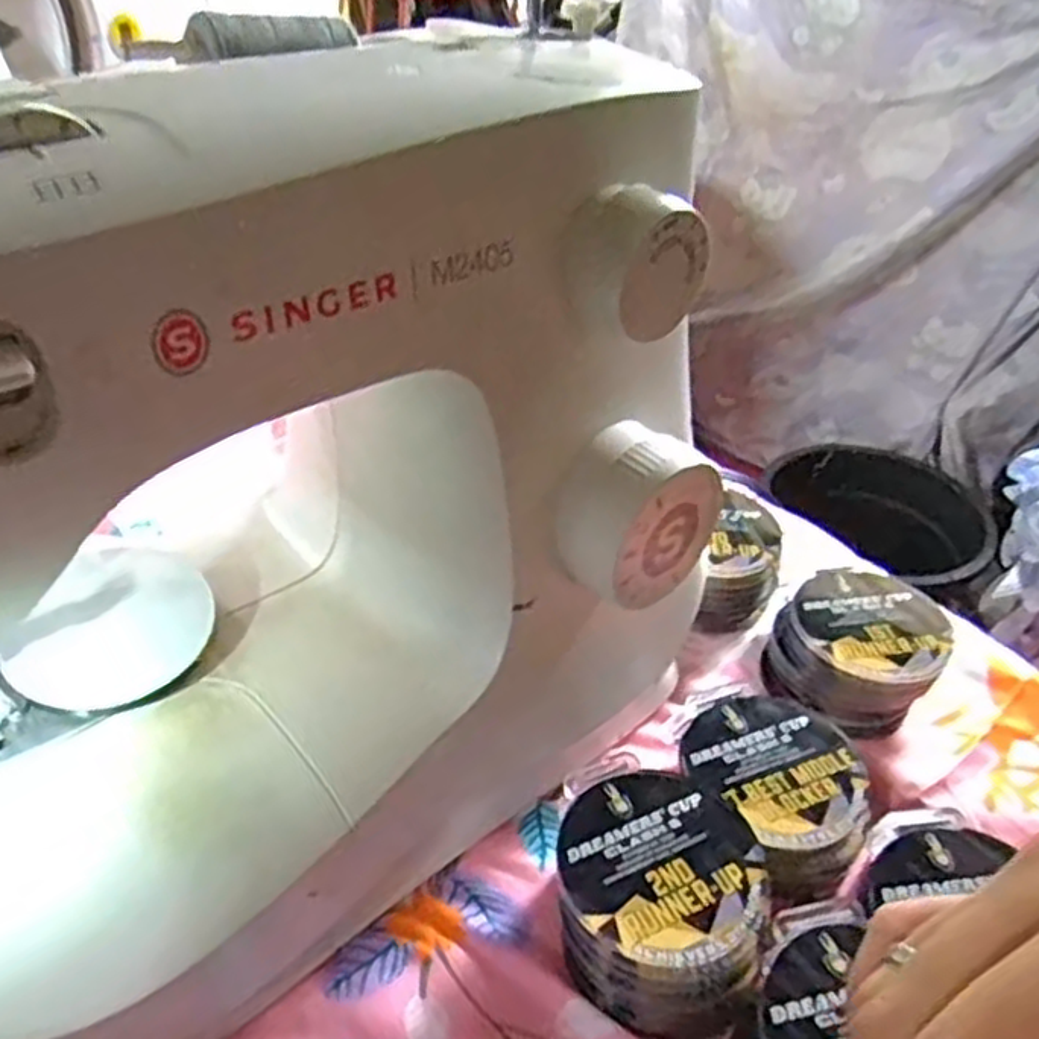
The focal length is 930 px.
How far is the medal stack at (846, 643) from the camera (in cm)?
45.6
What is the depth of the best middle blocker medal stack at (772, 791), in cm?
39.2
